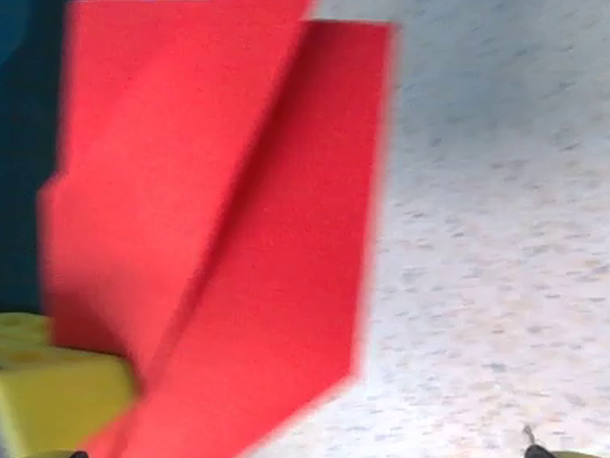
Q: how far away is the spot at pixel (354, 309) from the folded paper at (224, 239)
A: From the folded paper at (224, 239) to the spot at pixel (354, 309) it is 4.1cm.
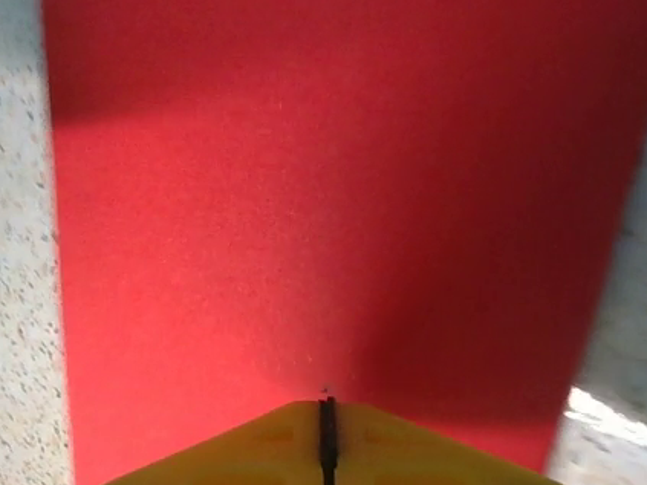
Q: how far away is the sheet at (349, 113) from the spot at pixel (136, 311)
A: From the spot at pixel (136, 311) to the sheet at (349, 113) it is 7.3cm.
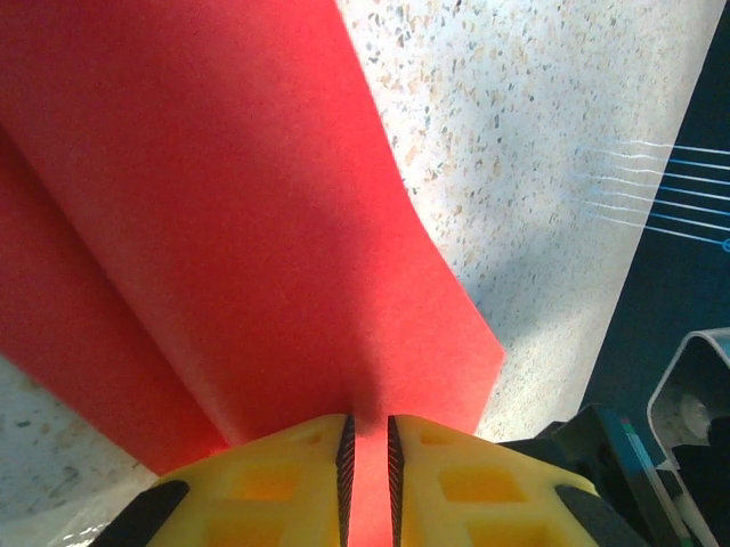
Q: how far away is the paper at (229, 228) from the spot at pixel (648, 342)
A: From the spot at pixel (648, 342) to the paper at (229, 228) it is 66.8cm.
